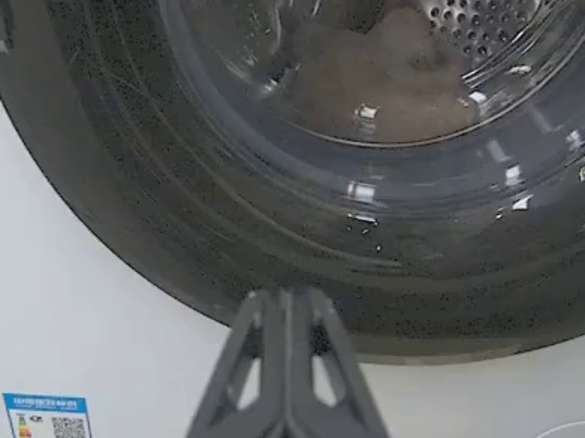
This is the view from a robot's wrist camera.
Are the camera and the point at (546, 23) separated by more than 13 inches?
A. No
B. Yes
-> B
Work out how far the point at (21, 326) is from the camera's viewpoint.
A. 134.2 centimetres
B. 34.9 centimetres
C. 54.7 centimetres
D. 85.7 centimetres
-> C
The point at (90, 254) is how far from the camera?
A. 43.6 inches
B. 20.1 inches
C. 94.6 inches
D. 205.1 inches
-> B
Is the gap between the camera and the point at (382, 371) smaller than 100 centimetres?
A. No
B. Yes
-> B
